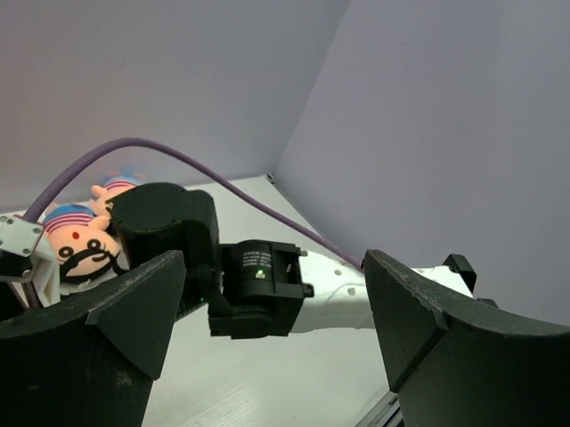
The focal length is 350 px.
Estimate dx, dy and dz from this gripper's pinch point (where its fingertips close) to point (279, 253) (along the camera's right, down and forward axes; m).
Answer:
(-0.002, 0.016, 0.169)

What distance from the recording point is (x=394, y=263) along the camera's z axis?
12.3 centimetres

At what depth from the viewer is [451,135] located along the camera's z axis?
0.771 metres

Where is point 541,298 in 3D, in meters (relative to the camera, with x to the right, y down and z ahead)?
(0.522, 0.164, 0.709)

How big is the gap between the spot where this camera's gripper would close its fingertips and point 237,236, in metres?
0.750

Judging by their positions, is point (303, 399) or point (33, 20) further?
point (303, 399)

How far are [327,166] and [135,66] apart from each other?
56.9 centimetres

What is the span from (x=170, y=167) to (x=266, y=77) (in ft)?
1.092

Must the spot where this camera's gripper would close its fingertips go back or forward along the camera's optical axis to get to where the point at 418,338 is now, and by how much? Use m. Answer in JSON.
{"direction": "back", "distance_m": 0.056}

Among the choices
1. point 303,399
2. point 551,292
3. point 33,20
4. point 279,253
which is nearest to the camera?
point 279,253

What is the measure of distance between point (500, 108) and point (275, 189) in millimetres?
643

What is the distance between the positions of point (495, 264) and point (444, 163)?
0.820 ft

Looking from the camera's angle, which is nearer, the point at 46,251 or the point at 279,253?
the point at 46,251

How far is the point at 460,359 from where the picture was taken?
2.78 inches

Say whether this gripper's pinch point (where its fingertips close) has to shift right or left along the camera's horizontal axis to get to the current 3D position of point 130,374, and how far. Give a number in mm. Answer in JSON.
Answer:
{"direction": "left", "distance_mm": 40}

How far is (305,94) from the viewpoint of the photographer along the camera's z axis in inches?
39.70

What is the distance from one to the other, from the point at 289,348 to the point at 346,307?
430mm

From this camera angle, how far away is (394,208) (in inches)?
35.56

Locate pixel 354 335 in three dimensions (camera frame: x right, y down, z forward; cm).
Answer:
(15.1, 26.6, 78.9)

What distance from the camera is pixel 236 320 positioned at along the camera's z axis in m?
0.278

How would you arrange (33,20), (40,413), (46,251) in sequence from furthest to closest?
(33,20), (46,251), (40,413)

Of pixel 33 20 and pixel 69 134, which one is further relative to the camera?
pixel 69 134

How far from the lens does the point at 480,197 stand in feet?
2.471

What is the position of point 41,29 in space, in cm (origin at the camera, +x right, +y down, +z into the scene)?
(-37.6, -28.9, 52.8)

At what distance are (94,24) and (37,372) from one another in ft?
2.190

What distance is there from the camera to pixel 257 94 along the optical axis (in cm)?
89.5

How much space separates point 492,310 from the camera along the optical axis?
8.3 cm
